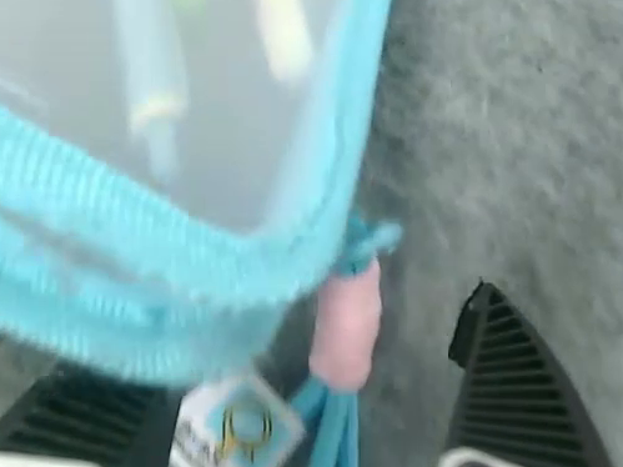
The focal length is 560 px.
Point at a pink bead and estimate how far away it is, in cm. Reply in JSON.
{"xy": [350, 301], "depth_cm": 14.6}
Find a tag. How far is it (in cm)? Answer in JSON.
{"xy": [239, 432], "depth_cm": 15.6}
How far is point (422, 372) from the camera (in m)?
0.161
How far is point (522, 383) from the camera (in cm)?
9.3
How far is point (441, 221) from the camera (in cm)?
17.4
